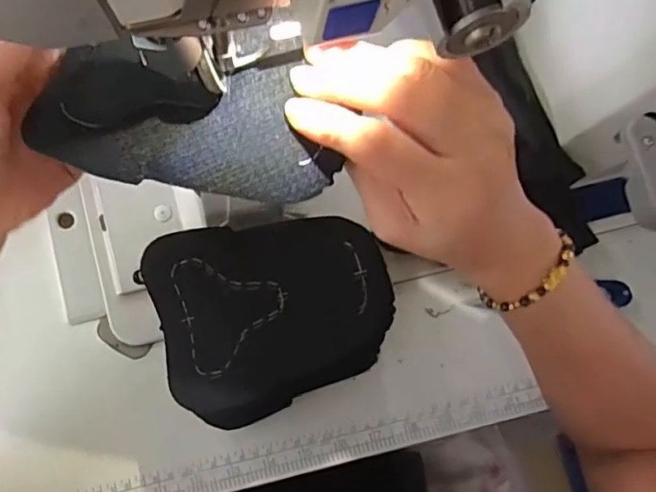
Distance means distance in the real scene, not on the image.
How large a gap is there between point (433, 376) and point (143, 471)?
218mm

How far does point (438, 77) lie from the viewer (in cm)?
22.9

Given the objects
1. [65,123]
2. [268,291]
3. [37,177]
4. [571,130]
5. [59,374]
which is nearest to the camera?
[65,123]

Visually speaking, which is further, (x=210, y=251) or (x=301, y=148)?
(x=210, y=251)

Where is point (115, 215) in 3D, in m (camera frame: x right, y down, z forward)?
(-0.157, -0.022, 0.394)

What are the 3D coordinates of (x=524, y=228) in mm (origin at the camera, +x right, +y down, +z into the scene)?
(92, -7, 279)

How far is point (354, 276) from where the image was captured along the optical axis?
0.33 metres

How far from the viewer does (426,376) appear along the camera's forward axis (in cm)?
40.3

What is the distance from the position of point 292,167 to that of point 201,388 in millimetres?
147

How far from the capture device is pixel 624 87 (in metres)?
0.38

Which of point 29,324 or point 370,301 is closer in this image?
point 370,301

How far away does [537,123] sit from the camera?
1.453ft

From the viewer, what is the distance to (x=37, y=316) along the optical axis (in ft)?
1.25

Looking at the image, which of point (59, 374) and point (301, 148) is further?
point (59, 374)

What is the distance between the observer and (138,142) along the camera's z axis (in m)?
0.23

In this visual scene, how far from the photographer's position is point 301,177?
238 millimetres

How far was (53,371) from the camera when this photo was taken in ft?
1.21

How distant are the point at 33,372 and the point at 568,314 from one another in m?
0.35

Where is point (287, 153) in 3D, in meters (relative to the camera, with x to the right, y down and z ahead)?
(-0.018, -0.039, 0.239)

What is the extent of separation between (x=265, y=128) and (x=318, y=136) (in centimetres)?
2.6

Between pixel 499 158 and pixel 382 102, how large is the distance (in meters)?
0.06

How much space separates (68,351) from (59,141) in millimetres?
208

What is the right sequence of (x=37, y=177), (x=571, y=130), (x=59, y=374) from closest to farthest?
1. (x=37, y=177)
2. (x=59, y=374)
3. (x=571, y=130)
